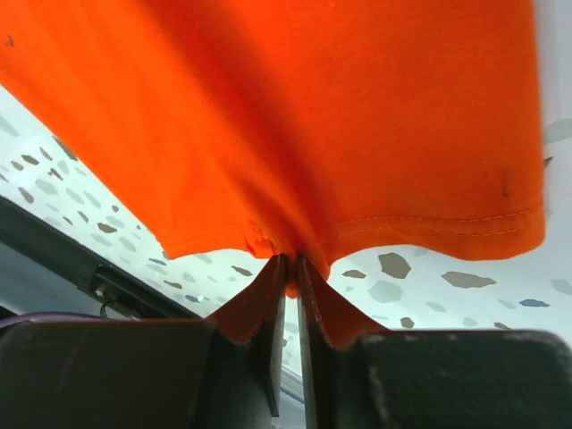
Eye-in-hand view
Is it the case that the point at [367, 298] is closer to the camera than the point at [194, 168]? Answer yes or no. -> No
Which one is deeper in the image, the point at [374, 60] or the point at [227, 255]? -> My answer is the point at [227, 255].
Is it the point at [522, 25] or the point at [287, 236] that's farther from the camera? -> The point at [287, 236] sits farther back.
Depth to the point at [267, 298], please. Round it. -> Roughly 10 cm from the viewpoint.
Between the point at [374, 60] and the point at [367, 298], what's the distance? Round it. -> Best guess: 14 cm.
Report the point-to-point distance between the point at [267, 298] and the point at [194, 168]. Round it. -> Looks like 10 cm.
